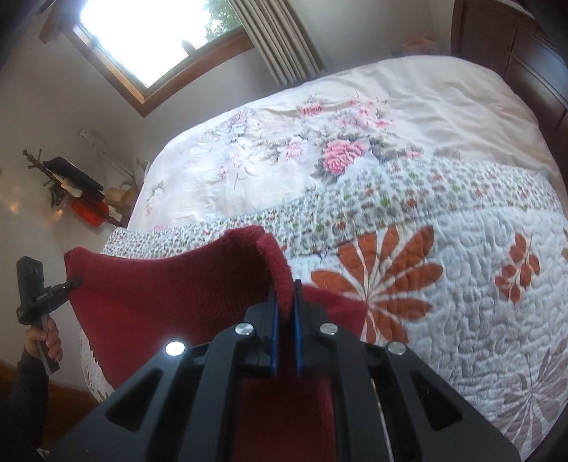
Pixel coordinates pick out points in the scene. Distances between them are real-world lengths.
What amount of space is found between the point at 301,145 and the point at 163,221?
687 millimetres

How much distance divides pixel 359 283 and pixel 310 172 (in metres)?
0.446

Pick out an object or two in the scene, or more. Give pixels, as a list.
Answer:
- low stand (79,195)
- garment (169,292)

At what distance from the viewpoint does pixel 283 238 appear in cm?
36.6

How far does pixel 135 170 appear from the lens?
7.230ft

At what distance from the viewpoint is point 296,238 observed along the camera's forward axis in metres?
0.346

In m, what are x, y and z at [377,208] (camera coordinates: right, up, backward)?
(0.123, 0.030, -0.272)

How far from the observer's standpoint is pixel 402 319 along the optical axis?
0.705ft

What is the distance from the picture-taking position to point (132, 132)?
1849 millimetres

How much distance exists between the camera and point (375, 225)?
0.264 metres

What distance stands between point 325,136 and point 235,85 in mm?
1346

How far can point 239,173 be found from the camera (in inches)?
30.67

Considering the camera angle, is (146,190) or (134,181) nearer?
(146,190)

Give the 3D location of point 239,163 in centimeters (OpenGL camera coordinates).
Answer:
(-17.0, 26.1, -81.1)

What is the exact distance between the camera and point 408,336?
0.679 ft

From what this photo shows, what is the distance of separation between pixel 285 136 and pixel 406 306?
2.381ft

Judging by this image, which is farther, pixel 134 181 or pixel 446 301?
pixel 134 181

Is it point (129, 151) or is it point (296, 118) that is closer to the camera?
point (296, 118)
